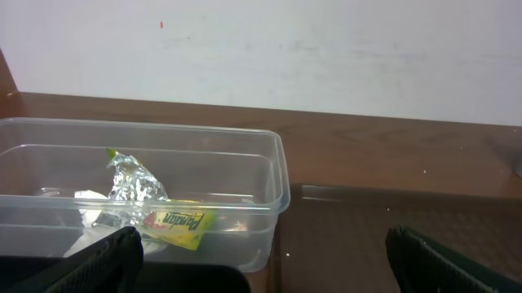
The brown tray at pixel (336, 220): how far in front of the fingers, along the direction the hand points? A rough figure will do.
19 cm
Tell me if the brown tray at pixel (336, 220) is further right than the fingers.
yes
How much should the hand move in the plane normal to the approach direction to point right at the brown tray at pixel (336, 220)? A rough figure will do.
right 9 cm; down 16 cm
